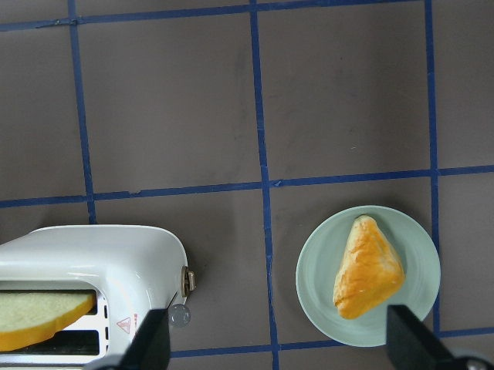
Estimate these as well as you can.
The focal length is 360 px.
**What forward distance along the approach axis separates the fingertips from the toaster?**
approx. 19.5 cm

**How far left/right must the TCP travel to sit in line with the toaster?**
left: 12.8 cm

